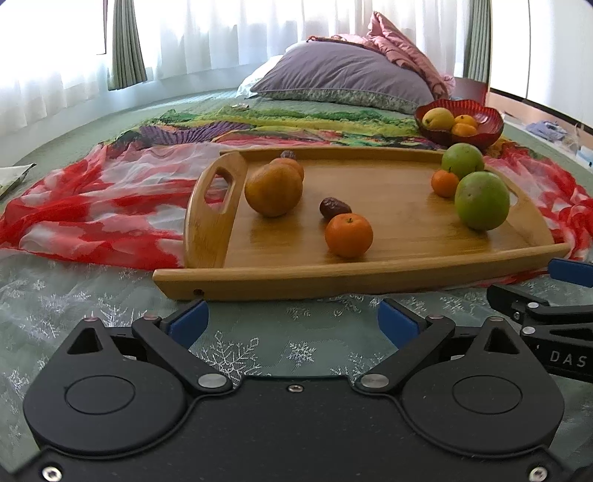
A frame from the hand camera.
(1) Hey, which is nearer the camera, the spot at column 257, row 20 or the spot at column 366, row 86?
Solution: spot at column 366, row 86
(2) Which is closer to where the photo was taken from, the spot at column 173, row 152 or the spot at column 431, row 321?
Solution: spot at column 431, row 321
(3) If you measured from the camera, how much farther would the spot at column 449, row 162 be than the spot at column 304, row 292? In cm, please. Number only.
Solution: 12.6
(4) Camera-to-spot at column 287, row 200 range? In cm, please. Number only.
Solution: 23.4
